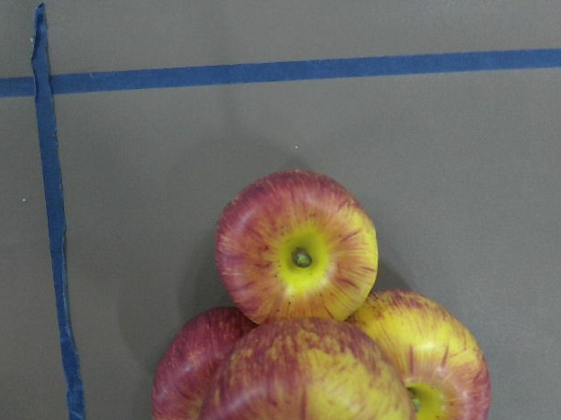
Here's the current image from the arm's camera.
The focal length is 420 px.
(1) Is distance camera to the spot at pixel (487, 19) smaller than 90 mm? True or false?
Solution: False
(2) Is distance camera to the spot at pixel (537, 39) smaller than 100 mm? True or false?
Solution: False
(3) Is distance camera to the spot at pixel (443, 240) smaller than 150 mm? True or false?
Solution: False
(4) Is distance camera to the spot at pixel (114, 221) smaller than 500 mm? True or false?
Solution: True
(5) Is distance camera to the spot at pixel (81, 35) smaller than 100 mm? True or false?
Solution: False
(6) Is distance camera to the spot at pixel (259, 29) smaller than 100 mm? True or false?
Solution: False
